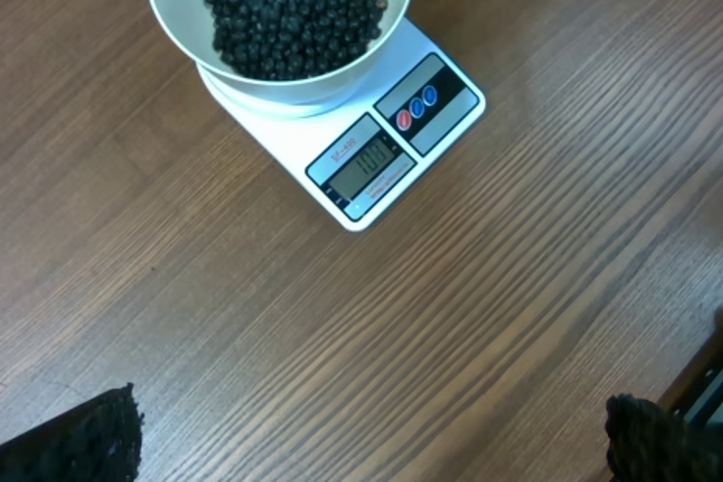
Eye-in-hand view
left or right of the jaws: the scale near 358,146 Left
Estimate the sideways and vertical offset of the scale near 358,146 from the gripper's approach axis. 2.1 cm to the left, then 3.0 cm down
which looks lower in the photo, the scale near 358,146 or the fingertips The fingertips
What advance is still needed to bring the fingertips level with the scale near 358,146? 29.8 cm
